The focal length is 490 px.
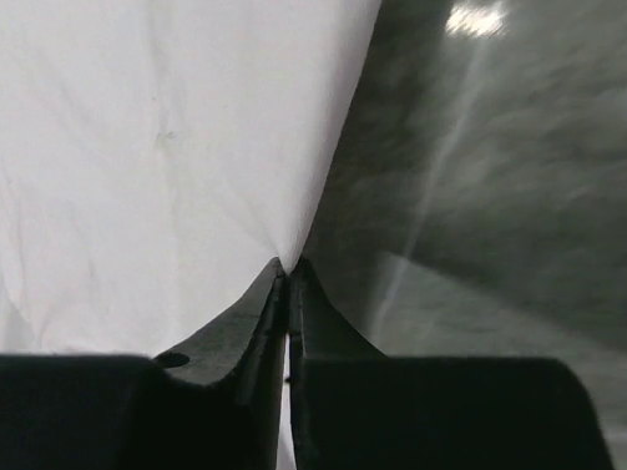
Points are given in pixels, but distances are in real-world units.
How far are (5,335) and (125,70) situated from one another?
27.2 centimetres

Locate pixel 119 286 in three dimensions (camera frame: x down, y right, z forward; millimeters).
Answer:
(26, -98, 247)

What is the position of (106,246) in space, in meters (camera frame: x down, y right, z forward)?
(0.005, -0.102, 0.241)

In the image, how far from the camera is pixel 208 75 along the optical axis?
0.163 m

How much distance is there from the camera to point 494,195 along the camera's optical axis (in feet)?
0.433

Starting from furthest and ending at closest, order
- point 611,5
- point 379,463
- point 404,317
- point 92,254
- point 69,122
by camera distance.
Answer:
point 92,254 > point 69,122 > point 404,317 > point 611,5 > point 379,463

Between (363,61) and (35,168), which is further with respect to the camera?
(35,168)

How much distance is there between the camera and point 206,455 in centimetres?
5.2

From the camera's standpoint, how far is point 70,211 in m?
0.249

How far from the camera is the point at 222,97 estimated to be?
164mm

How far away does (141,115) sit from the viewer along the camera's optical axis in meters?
0.190

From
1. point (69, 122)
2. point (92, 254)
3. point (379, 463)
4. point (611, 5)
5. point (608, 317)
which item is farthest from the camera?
point (92, 254)

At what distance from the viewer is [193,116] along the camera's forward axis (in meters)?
0.174

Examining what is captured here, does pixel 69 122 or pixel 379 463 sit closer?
pixel 379 463

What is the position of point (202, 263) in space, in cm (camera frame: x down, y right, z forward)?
(1.2, -4.6, 20.3)

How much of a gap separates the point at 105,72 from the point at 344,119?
0.110 metres

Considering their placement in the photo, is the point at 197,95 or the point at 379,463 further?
the point at 197,95

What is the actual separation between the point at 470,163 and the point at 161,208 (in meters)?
0.130

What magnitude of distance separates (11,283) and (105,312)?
4.19 inches

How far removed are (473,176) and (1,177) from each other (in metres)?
0.265

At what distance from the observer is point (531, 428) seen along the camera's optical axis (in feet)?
0.103

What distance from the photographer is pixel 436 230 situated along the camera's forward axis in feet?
0.477

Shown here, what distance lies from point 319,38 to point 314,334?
8.6cm
